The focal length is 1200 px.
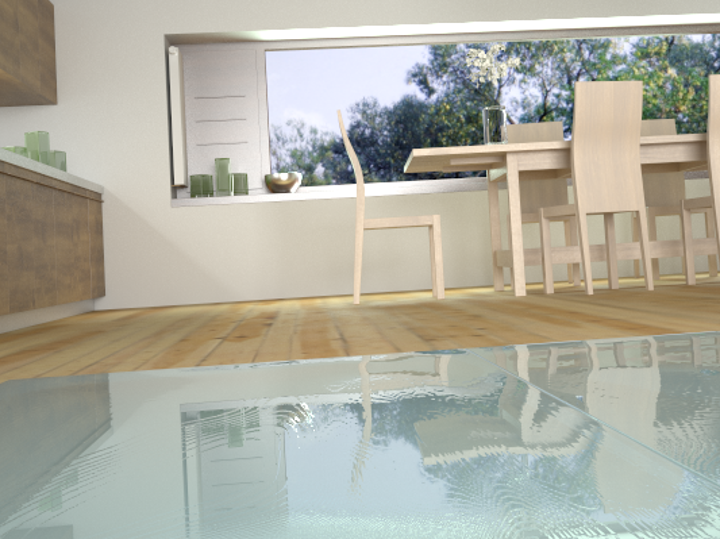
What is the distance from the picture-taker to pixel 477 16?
8.01 metres

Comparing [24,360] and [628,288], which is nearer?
[24,360]

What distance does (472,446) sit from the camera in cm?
152

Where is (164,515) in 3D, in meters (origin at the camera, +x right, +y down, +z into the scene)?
(-0.19, 0.24, 1.24)

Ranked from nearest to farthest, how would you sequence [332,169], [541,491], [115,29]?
[541,491], [115,29], [332,169]

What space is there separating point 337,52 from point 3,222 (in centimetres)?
366

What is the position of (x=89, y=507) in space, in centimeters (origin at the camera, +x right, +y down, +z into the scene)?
(-28, 25, 131)

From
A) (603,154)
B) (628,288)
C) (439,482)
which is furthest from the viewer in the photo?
(628,288)

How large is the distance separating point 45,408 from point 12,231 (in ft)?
10.9

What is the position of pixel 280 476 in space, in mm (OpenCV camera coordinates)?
(-90, 235, 1409)

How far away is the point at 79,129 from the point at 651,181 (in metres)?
3.72

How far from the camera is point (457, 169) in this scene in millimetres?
6724

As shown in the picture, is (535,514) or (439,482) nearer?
(535,514)

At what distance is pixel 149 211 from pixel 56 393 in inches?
215

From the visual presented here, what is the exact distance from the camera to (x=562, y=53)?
847cm

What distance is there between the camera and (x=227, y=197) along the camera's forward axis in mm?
7935

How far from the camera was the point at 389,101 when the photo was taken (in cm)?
841

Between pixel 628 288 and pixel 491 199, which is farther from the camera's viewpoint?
pixel 491 199

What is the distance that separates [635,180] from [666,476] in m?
4.67

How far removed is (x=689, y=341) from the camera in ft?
9.24

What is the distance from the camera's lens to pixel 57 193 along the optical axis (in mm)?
6459

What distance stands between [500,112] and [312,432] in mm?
4842

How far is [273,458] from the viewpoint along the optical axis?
154 cm
